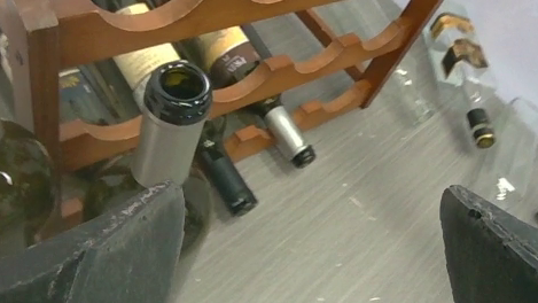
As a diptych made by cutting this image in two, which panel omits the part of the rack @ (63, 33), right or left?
right
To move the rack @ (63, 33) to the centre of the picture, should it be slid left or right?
right
